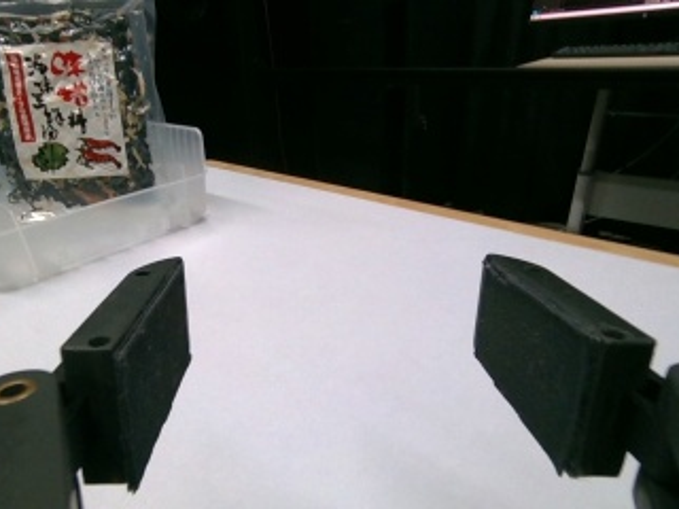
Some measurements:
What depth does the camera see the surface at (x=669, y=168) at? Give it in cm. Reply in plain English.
The surface at (x=669, y=168) appears at a camera distance of 167.5 cm.
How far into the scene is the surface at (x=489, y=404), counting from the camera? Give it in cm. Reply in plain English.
The surface at (x=489, y=404) has a depth from the camera of 23.9 cm.
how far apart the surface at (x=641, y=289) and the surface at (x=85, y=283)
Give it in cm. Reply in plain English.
The surface at (x=641, y=289) and the surface at (x=85, y=283) are 41.6 cm apart.
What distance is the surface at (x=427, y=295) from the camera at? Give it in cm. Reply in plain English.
The distance from the camera to the surface at (x=427, y=295) is 33.9 cm.
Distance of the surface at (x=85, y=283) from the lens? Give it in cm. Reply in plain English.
The distance from the camera to the surface at (x=85, y=283) comes out to 35.6 cm.
